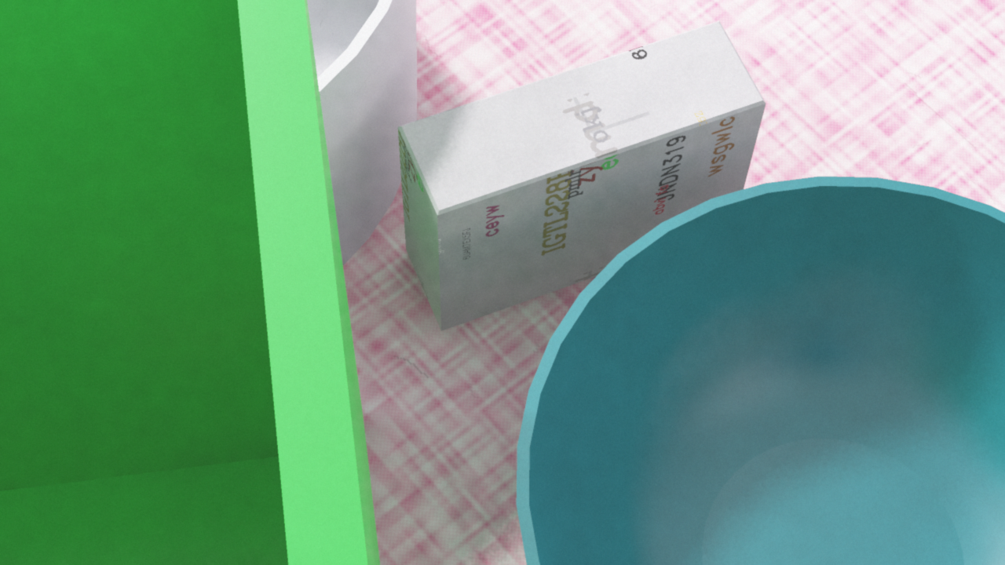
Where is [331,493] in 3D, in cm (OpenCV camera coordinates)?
(-2.4, 3.0, 24.9)

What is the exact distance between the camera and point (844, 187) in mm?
462

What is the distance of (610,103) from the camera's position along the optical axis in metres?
0.463

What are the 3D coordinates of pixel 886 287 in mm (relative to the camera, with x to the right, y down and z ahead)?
(104, 1, 481)

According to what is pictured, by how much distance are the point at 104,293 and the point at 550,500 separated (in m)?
0.122

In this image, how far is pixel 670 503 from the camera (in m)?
0.476

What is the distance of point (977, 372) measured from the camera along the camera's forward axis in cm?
48.0

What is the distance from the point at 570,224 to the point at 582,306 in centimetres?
4.2

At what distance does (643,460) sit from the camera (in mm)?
474

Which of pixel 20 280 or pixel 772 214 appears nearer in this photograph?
pixel 20 280

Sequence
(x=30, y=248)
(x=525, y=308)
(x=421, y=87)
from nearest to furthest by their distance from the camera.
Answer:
(x=30, y=248)
(x=525, y=308)
(x=421, y=87)

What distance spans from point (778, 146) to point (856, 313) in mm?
73

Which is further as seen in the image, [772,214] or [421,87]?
[421,87]

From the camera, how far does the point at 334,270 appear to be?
266 mm

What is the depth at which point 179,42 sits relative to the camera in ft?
1.032

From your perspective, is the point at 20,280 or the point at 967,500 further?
the point at 967,500

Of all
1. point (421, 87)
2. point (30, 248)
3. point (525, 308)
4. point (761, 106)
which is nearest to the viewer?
point (30, 248)

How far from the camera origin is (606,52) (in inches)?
21.74

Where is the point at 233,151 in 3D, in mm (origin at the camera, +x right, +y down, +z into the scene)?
(-53, -26, 348)

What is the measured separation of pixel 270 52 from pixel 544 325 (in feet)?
0.769

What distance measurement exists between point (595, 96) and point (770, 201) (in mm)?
53

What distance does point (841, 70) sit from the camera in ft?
1.806

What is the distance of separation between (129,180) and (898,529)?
0.771ft
